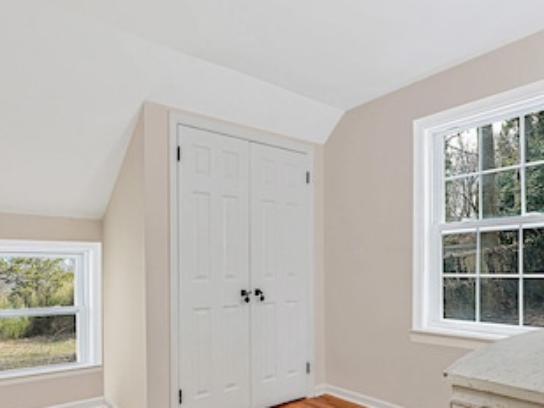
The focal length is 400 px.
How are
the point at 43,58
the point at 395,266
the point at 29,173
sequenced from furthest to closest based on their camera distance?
1. the point at 395,266
2. the point at 29,173
3. the point at 43,58

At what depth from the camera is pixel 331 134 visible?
353cm

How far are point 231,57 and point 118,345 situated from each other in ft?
6.80

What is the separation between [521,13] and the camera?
238 cm

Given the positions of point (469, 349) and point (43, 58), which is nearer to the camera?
point (43, 58)

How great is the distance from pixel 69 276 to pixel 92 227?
0.44 metres

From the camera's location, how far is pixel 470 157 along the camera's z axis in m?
2.87

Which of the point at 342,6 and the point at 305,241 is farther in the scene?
the point at 305,241

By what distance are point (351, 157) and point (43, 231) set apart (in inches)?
96.3

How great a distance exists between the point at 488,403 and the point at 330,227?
8.40 ft

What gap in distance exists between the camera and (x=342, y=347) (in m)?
3.21

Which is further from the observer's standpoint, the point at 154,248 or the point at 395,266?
the point at 395,266

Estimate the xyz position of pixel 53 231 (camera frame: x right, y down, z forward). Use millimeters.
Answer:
(-1657, 217, 2759)

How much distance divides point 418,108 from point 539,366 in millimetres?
2282

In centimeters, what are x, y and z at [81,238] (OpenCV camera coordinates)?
(-150, 28, 289)

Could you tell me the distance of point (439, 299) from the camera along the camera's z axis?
2.85 metres

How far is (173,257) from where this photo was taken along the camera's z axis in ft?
8.07

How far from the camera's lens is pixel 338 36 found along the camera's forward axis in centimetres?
246

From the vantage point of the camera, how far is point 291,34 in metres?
2.39

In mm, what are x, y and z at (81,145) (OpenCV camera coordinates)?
(-1262, -368, 2496)

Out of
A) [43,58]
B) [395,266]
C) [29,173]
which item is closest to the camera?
[43,58]

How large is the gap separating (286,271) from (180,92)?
154 cm

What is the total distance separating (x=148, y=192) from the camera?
2.42 m
